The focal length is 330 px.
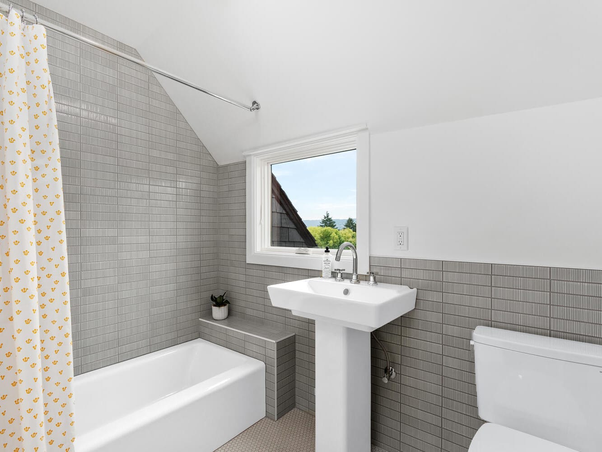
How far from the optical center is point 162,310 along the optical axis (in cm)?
244

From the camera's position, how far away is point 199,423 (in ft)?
5.88

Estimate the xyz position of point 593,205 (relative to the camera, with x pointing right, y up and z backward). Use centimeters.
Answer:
(118, 8, -133)

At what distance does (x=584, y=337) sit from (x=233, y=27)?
224cm

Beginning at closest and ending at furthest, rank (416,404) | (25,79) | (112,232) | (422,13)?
1. (25,79)
2. (422,13)
3. (416,404)
4. (112,232)

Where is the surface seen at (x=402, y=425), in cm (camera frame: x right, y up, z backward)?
(56, -110, -183)

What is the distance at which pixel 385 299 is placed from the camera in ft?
5.16

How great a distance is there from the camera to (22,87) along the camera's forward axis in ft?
3.61

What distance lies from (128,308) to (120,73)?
5.19 ft

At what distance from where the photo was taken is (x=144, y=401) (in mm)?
2201

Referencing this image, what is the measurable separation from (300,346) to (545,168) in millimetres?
1714

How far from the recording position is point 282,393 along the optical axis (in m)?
2.19

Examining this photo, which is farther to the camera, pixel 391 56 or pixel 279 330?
pixel 279 330

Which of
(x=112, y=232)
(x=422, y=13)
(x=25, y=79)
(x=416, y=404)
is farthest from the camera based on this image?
(x=112, y=232)

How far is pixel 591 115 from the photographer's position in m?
1.34

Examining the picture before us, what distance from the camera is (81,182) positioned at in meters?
2.02

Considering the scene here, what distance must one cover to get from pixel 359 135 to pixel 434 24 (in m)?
0.67

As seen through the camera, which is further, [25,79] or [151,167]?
[151,167]

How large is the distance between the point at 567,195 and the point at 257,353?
192 centimetres

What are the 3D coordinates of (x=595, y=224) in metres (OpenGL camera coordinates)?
(1.18, 0.01, -1.33)

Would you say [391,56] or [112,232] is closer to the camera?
[391,56]

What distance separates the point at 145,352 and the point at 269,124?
1823 millimetres

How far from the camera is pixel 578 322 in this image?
4.53 ft
